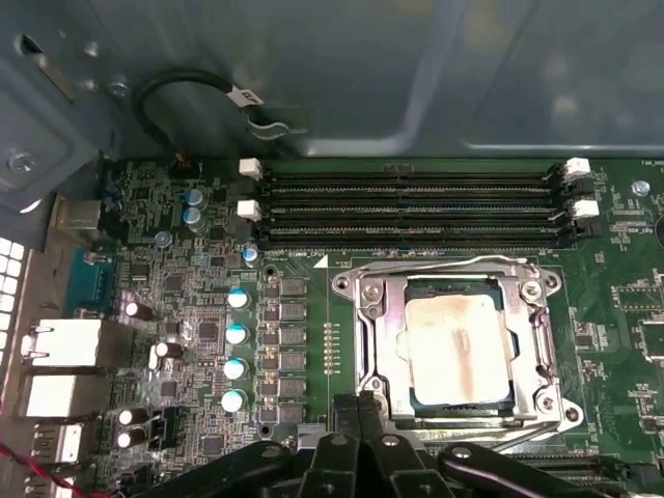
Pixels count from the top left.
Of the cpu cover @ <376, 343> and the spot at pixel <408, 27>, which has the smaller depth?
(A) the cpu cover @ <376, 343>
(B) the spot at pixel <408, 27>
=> B
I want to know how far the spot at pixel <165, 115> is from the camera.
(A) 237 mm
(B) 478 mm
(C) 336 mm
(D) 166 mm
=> D
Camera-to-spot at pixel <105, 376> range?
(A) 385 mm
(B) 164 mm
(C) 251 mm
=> B
